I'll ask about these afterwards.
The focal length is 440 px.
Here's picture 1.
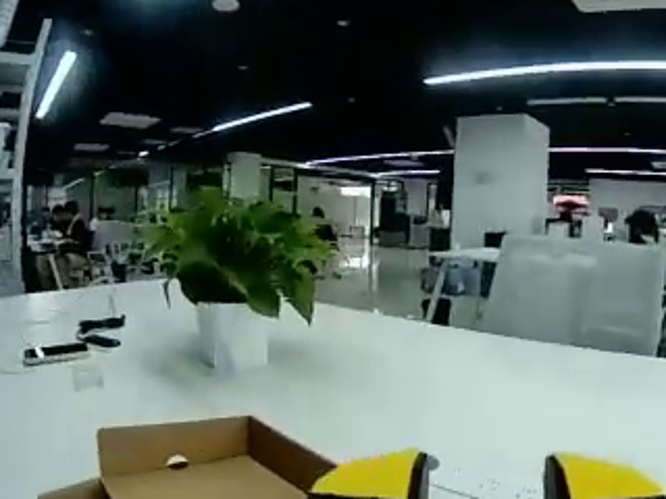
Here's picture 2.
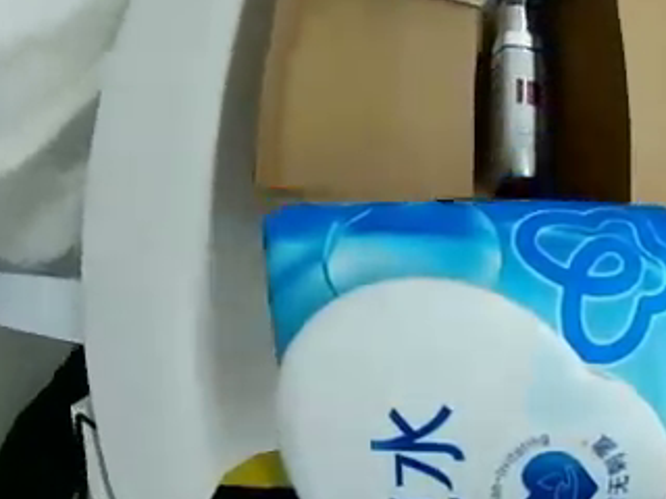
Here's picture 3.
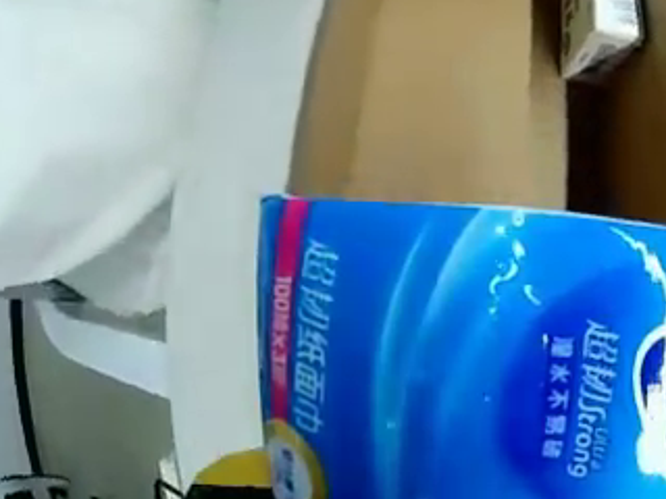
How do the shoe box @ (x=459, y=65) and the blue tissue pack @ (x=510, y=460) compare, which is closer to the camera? The blue tissue pack
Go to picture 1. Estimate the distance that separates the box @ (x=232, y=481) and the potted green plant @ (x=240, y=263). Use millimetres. 452 mm
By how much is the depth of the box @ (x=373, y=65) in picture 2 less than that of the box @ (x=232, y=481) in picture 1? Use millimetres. 88 mm
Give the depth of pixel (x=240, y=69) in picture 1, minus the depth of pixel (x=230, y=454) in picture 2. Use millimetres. 3917 mm
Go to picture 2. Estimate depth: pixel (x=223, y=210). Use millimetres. 235 mm
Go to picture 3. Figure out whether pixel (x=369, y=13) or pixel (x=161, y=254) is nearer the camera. Pixel (x=369, y=13)
